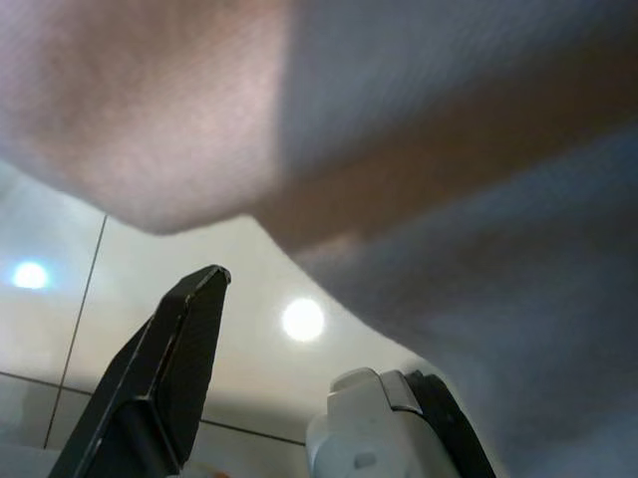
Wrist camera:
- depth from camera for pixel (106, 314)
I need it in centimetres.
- It's 61.8 cm away.
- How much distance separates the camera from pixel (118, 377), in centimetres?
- I'd say 7.4 cm.
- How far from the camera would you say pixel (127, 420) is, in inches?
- The depth is 2.7 in.
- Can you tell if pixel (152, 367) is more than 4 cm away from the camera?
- yes
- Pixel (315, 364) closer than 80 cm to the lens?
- yes
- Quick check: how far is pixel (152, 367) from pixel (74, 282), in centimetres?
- Just about 67.0 cm.
